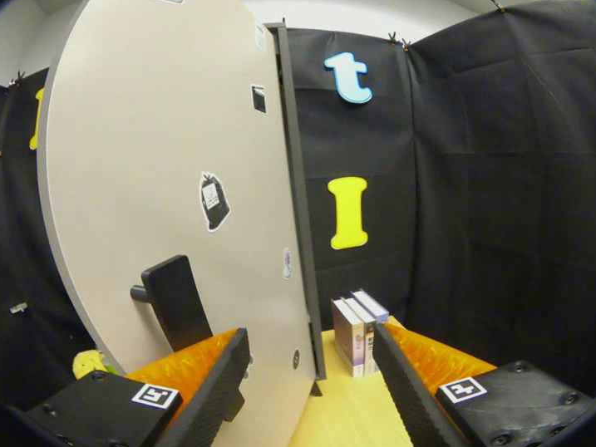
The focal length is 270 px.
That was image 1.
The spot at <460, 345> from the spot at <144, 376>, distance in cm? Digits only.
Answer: 120.4
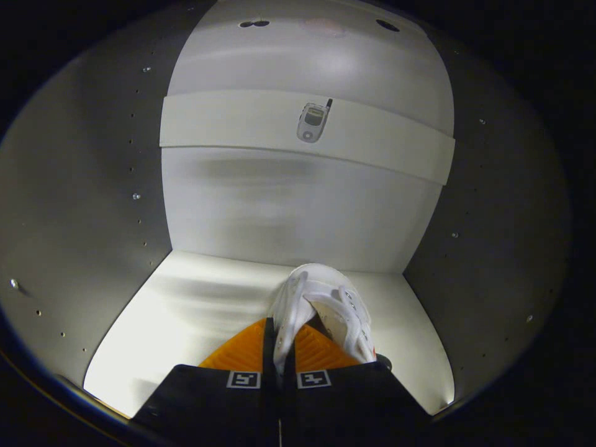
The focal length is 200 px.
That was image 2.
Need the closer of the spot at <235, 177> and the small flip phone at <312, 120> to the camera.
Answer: small flip phone at <312, 120>
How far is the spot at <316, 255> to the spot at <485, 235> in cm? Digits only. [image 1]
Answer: 62.5
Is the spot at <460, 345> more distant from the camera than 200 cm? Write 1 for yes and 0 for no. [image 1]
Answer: 0
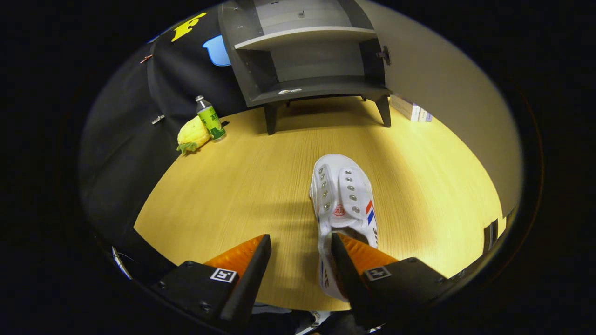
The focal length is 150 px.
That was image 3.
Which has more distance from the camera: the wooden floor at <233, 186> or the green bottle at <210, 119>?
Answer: green bottle
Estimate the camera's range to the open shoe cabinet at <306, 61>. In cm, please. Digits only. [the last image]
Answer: 42.7
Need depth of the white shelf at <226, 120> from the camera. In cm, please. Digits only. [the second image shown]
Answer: 16.4
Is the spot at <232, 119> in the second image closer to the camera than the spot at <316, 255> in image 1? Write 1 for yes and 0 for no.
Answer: 1
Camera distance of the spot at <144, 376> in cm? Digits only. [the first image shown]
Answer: 8.5
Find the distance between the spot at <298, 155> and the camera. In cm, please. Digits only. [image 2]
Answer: 18.4
